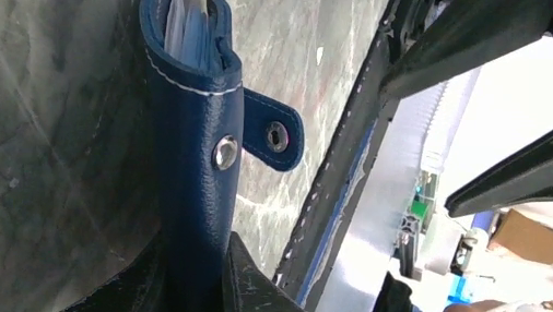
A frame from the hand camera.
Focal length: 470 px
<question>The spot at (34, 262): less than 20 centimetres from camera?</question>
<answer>Yes</answer>
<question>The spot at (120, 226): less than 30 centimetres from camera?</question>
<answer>Yes</answer>
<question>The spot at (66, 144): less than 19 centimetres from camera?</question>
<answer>Yes</answer>
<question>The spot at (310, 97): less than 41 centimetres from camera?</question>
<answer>Yes</answer>
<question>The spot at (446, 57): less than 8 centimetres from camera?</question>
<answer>No</answer>
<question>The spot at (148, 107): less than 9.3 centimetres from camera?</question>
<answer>No</answer>
